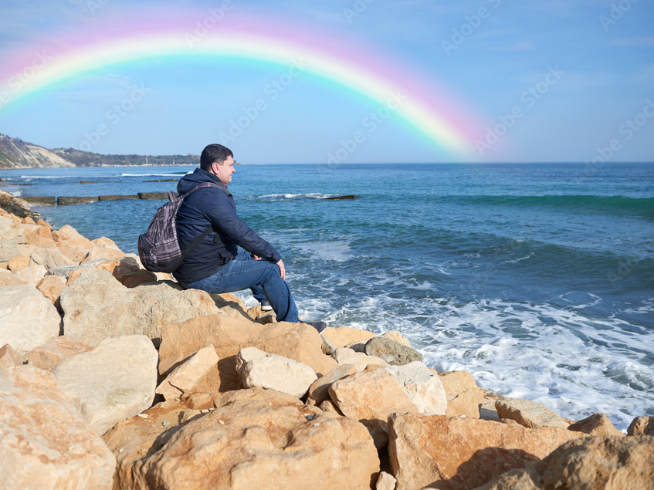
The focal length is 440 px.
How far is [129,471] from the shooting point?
2024 millimetres

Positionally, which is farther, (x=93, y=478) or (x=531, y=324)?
(x=531, y=324)

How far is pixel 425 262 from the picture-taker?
457 inches

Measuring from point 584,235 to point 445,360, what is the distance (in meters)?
12.6

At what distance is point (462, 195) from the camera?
3287 centimetres

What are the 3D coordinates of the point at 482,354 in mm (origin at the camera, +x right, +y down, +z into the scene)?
(2073, 1470, 6018)

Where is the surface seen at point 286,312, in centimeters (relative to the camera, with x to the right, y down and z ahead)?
(-39, 65, 425)

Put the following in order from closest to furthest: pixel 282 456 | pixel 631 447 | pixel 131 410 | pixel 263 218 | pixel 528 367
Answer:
pixel 631 447 → pixel 282 456 → pixel 131 410 → pixel 528 367 → pixel 263 218

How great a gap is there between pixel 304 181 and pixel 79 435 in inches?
2215

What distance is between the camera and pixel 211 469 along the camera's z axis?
73.9 inches

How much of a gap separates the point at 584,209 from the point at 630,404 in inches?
857

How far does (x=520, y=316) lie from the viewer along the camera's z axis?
24.8ft

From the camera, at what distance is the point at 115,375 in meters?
2.71

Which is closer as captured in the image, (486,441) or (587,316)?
(486,441)

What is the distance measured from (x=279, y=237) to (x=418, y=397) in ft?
43.7

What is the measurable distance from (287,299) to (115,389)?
6.31ft

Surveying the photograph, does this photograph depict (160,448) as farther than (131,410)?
No

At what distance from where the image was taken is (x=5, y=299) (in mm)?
3625

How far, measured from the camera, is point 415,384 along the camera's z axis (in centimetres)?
313

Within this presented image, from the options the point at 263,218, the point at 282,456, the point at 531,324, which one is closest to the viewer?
the point at 282,456

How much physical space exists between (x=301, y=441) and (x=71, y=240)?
8.18 metres

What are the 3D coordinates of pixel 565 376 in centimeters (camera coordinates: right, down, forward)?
(287, 159, 547)

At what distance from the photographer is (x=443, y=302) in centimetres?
830
